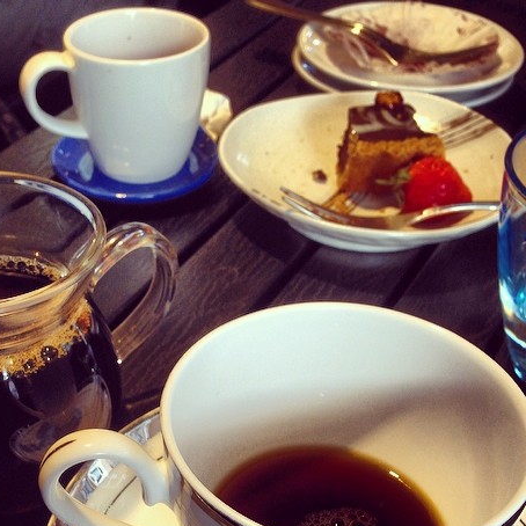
Q1. From the camera, how far is the blue saucer at x=131, y=192 (centimeters)?
A1. 65 centimetres

Q2. Where along the depth axis is the silver fork at x=382, y=220, counting from the camera (centimeters)?
A2. 62 centimetres

Q3. Camera distance of the chocolate cake slice at x=381, y=144 (centimeters)?
A3. 65 centimetres

Q4. How far away from the viewer does the white plate at x=315, y=148 sit (centimeters)?
A4. 70 centimetres

Q5. Does the surface at x=279, y=167 lie farther from the camera than the surface at x=438, y=467? Write 1 for yes and 0 for no.
A5. 1

